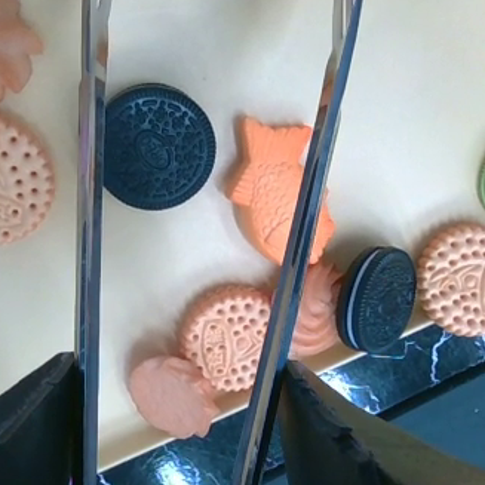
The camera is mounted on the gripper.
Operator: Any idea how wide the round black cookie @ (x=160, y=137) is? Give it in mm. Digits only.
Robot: 41
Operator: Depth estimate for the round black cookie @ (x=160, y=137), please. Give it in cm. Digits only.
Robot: 21.0
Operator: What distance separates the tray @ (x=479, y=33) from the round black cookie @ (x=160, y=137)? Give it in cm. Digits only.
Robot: 13.4
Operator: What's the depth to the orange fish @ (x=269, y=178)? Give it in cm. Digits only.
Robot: 22.1
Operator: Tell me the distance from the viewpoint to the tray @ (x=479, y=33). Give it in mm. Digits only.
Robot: 226
